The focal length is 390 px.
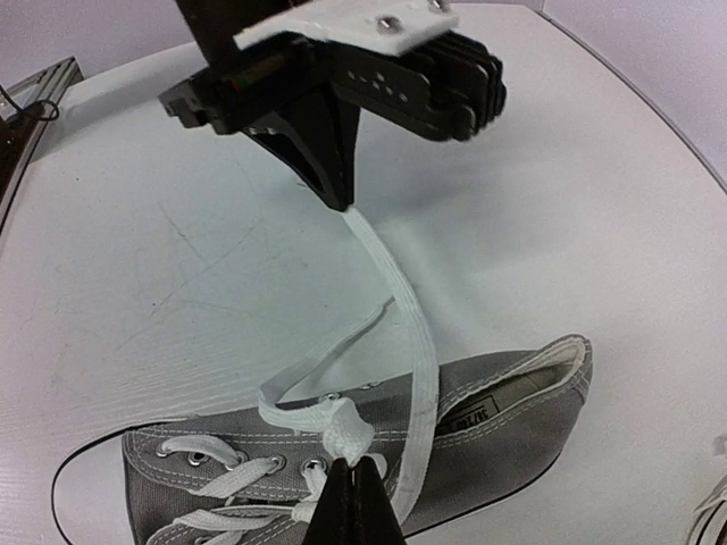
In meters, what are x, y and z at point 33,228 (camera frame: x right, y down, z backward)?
(-0.290, -0.040, -0.269)

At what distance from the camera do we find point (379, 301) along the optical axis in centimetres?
22.1

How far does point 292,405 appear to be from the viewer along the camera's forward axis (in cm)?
18.9

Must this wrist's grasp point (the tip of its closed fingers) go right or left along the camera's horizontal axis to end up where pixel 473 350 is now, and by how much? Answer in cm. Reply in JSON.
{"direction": "right", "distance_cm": 6.2}

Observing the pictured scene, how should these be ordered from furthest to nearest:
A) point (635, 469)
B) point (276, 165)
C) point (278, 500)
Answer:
point (276, 165)
point (635, 469)
point (278, 500)

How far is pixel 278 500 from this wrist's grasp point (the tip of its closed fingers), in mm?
50

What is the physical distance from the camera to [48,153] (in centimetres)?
32.9

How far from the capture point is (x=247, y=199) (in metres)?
0.267

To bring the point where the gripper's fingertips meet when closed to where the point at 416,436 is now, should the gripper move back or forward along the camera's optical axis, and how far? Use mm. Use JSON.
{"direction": "forward", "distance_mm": 36}

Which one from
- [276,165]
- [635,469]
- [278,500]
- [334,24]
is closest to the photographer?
[334,24]

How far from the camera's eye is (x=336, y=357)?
205 millimetres

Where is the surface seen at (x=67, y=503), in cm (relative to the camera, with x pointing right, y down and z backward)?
(-13.0, 10.4, -12.2)

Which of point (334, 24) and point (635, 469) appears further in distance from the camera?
point (635, 469)

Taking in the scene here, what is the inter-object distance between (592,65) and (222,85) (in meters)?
0.468

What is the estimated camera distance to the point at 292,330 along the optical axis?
0.214 m

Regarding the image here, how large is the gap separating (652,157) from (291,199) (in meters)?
0.334

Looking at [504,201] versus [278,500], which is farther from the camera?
[504,201]

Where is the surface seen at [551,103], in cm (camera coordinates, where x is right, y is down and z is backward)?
(19.1, -16.5, -32.5)

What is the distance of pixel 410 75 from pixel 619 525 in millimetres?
229

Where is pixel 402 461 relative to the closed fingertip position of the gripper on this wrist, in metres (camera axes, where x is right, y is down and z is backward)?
(0.014, 0.014, -0.031)

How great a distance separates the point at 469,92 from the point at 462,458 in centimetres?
12.9

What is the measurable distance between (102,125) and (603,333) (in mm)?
485

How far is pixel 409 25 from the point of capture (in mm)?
89

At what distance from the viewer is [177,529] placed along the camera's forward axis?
11.9 centimetres

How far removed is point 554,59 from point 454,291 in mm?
357

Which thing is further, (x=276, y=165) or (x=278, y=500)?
(x=276, y=165)

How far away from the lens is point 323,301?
0.730 ft
